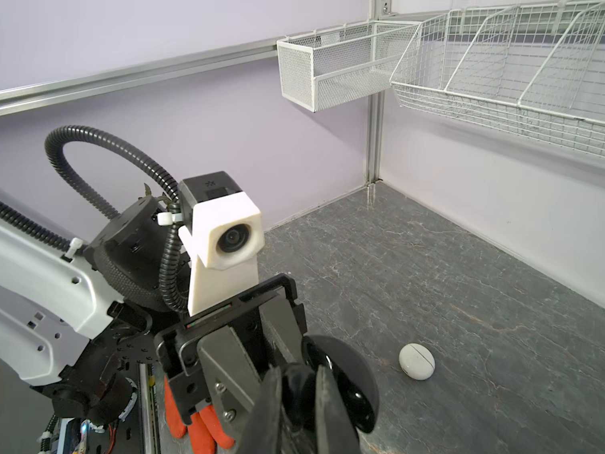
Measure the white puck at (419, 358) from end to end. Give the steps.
Actual span: about 4.9 cm
Opposite edges: (405, 373), (428, 350)
Span in pixels = sqrt((428 - 405)^2 + (373 - 350)^2) = 33 px
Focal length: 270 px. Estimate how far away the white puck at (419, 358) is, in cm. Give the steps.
Depth = focal length * actual span / span in pixels = 270 * 4.9 / 33 = 40.1 cm
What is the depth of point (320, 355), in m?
0.13
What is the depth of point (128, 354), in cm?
26.5
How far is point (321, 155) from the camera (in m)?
0.77
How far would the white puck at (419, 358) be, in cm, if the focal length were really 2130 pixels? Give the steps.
Depth = focal length * actual span / span in pixels = 2130 * 4.9 / 33 = 316.3 cm
